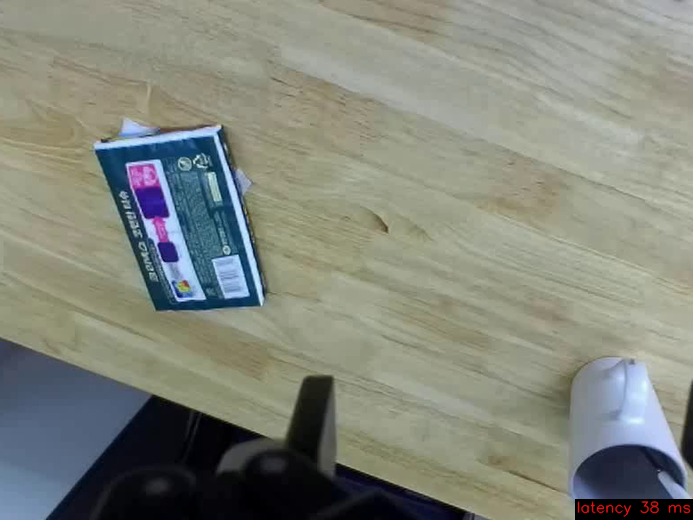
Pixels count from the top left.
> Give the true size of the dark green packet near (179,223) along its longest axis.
Approximately 6.4 in.
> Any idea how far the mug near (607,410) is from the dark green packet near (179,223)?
Approximately 15.2 in.
